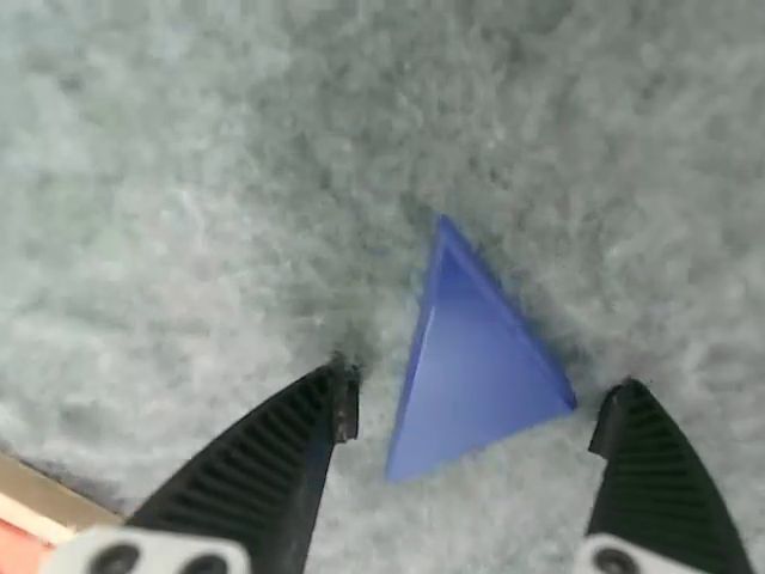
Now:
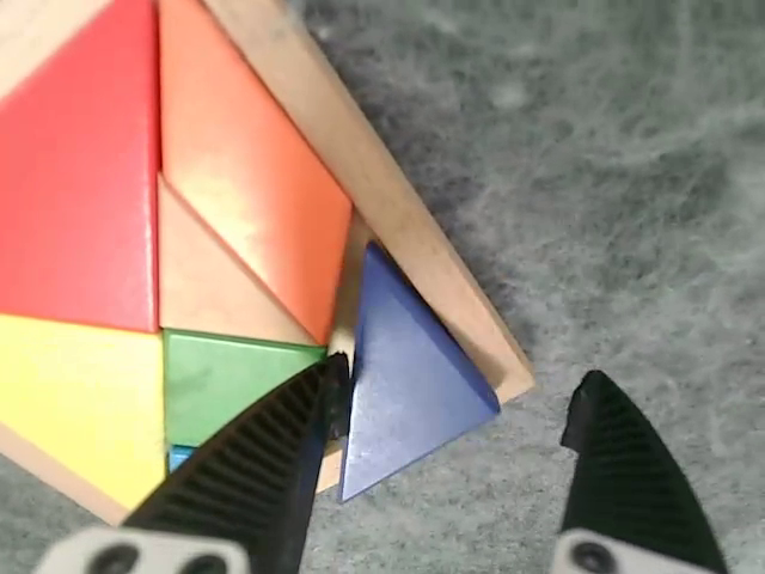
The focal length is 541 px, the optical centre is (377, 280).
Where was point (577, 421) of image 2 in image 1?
on the gripper
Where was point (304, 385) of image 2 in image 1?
on the gripper
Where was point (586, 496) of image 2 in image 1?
on the gripper
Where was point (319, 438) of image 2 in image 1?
on the gripper
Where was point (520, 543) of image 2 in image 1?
out of view
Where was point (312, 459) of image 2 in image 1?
on the gripper
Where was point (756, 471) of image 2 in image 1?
out of view
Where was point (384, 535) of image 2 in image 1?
out of view
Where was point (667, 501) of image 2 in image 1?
on the gripper
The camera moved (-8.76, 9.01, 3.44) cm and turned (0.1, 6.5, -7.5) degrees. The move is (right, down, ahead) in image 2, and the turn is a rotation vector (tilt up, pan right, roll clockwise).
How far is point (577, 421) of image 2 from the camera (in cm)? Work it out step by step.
Same point in image 1: it moves with the camera, so can't triangulate
Depth ≈ 11.0 cm
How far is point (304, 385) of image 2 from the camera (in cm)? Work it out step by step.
Same point in image 1: it moves with the camera, so can't triangulate
Depth ≈ 11.4 cm
